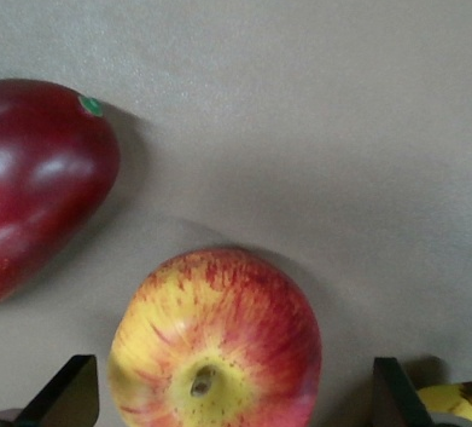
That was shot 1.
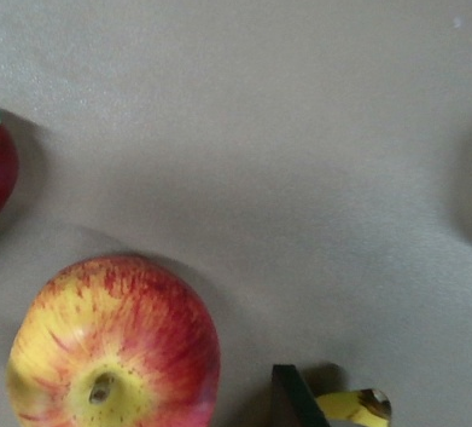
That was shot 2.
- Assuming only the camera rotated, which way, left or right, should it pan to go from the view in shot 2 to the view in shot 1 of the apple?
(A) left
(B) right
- (A)
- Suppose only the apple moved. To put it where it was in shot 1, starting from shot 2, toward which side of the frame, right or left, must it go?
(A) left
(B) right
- (B)
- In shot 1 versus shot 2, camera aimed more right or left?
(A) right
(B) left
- (B)
